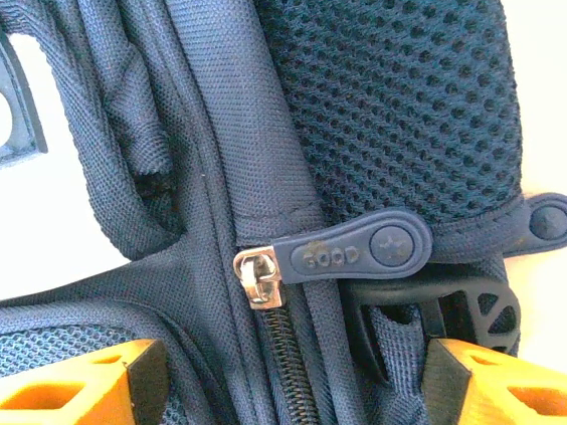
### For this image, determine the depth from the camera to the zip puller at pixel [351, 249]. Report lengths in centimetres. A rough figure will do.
around 8 cm

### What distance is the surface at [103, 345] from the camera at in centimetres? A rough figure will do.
around 9 cm

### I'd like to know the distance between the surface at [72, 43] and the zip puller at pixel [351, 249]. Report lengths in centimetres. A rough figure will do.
around 7 cm

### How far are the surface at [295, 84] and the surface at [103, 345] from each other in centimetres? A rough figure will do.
around 8 cm

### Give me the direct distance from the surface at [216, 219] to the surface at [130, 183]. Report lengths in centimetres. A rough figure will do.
around 2 cm

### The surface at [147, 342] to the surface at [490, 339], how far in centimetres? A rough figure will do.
around 7 cm

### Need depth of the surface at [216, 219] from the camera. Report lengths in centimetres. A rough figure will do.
around 9 cm

